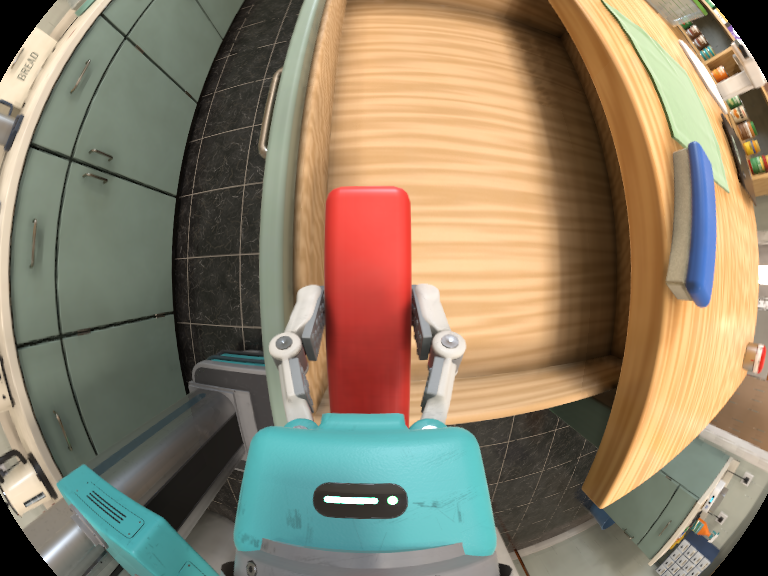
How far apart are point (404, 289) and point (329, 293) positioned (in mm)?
32

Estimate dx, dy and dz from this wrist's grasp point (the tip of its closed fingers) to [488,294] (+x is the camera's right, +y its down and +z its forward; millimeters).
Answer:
(122, -3, 153)

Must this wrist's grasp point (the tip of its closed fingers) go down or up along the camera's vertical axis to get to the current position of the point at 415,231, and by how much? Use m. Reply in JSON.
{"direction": "up", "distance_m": 0.069}

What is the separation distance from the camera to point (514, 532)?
112.7cm

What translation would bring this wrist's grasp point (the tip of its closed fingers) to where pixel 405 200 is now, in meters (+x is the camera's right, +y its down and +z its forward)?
(0.017, -0.049, -0.008)

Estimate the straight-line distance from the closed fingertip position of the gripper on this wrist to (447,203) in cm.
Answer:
19.4

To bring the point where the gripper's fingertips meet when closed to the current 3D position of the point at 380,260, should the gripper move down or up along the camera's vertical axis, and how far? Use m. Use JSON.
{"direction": "up", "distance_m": 0.022}

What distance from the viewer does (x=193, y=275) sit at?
3.260 feet

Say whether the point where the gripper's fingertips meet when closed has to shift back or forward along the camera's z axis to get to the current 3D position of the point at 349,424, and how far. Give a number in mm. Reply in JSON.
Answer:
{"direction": "back", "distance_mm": 61}

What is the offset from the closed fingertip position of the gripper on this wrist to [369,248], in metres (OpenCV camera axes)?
(0.001, -0.027, -0.009)

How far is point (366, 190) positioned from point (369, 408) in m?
0.099

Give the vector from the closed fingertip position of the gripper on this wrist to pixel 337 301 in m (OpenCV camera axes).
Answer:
(-0.013, -0.004, -0.009)

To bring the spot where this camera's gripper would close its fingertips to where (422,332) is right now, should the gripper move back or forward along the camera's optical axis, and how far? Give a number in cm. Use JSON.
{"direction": "back", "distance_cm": 2.1}

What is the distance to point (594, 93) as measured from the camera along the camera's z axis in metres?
0.240

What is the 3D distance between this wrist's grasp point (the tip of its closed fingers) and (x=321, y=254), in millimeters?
143

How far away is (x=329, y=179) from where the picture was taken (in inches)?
10.33

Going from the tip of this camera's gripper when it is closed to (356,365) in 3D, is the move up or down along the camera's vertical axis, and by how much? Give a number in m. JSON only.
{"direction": "down", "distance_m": 0.024}

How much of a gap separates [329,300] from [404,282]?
3.3 cm

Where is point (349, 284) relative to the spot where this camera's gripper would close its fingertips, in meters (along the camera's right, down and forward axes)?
(-0.007, -0.011, -0.009)

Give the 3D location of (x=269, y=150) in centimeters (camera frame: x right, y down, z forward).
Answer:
(-8.2, -9.9, 15.9)
